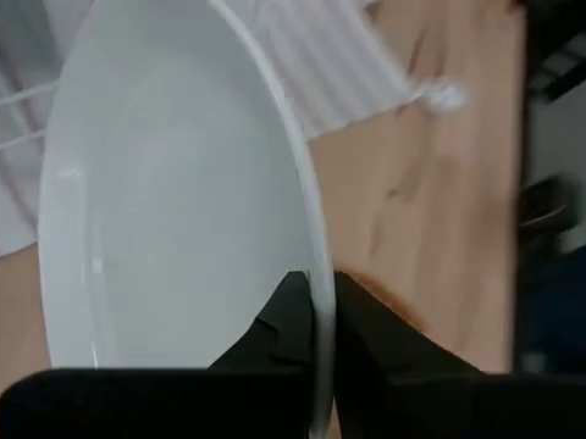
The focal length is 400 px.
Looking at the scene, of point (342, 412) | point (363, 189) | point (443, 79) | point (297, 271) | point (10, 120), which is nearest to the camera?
point (342, 412)

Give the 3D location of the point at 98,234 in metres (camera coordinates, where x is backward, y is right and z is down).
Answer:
(-0.190, -0.097, 0.008)

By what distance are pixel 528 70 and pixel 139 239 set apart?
0.535 meters

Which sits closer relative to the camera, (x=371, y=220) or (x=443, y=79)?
(x=371, y=220)

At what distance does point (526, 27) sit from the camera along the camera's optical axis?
55.1 cm

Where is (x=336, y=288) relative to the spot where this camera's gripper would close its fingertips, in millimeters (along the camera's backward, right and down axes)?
(17, 7, -4)

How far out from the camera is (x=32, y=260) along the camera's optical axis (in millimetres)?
258

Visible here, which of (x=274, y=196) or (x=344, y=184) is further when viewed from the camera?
(x=344, y=184)

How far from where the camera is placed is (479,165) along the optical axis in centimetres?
42.2

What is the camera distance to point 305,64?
1.325ft

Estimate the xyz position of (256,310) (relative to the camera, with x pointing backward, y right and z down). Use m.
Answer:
(-0.130, -0.012, 0.030)

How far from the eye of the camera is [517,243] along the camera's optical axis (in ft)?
1.297

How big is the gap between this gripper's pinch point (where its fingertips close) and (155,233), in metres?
0.085

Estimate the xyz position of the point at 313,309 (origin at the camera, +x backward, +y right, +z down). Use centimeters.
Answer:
(-8.6, 0.4, 2.0)

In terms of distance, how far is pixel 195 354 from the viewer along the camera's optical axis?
0.491 ft

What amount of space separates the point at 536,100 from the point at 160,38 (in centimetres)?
49.6

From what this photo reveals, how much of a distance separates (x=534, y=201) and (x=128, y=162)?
37.3 cm

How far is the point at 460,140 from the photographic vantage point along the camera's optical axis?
427 millimetres

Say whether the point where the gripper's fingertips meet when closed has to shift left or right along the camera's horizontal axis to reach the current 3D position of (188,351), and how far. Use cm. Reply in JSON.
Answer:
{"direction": "left", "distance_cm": 4.4}

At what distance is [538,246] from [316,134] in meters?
0.229

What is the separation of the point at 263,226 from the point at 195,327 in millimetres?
54

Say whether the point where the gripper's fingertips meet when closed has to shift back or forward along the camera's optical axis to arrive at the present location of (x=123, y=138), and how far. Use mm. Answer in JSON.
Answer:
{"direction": "forward", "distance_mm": 65}

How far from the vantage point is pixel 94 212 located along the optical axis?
0.626 ft

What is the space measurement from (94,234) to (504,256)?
35.9 centimetres

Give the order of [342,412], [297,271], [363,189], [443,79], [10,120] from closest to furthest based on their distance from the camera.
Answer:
[342,412], [297,271], [10,120], [363,189], [443,79]

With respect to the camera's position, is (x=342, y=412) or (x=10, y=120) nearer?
(x=342, y=412)

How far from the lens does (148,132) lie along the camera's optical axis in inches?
6.47
